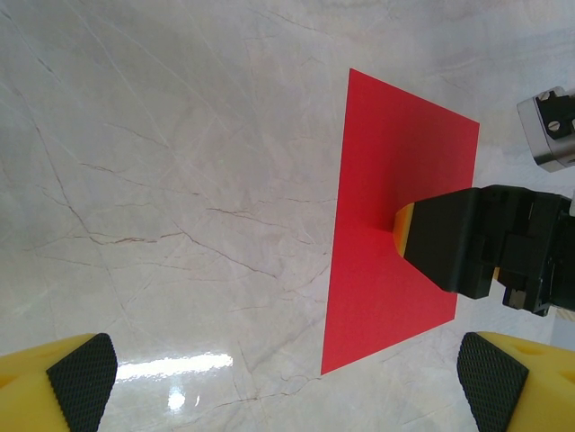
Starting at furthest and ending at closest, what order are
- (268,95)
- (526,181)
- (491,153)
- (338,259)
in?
(526,181), (491,153), (338,259), (268,95)

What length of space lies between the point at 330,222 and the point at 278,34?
105mm

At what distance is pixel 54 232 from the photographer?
12.1 cm

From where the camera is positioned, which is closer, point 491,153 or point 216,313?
point 216,313

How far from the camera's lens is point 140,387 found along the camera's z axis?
5.84 inches

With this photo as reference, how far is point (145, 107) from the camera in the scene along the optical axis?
0.447ft

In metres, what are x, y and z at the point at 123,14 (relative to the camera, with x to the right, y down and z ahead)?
(-0.058, -0.073, 0.127)

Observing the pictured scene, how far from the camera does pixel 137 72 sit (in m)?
0.133

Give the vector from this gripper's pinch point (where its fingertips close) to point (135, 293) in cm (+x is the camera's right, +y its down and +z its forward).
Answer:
(-6.0, -0.4, 4.9)

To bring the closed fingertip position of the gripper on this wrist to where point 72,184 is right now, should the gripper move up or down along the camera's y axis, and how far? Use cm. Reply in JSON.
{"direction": "up", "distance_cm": 4.7}

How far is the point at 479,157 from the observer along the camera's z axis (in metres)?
0.339

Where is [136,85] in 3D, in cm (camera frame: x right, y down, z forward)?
(-5.5, -5.0, 13.3)

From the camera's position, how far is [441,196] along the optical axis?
20.7 cm

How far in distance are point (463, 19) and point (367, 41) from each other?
0.431ft

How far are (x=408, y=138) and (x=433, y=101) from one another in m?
0.045

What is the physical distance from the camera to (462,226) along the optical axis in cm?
19.5

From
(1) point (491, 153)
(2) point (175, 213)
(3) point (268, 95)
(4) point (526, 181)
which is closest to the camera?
(2) point (175, 213)

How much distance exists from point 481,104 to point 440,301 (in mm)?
187

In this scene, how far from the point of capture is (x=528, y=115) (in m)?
0.202

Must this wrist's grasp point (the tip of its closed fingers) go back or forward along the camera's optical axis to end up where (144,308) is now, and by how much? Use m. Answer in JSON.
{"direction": "forward", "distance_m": 0.053}

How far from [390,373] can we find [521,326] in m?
0.344

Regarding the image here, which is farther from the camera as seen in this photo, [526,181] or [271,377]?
[526,181]

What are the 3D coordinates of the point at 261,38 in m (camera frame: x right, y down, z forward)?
(-0.010, -0.084, 0.165)

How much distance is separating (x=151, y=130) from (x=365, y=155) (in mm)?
136

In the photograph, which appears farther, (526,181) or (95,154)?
(526,181)

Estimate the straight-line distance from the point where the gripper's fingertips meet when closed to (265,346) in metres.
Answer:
0.104

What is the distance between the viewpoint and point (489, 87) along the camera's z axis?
0.333 metres
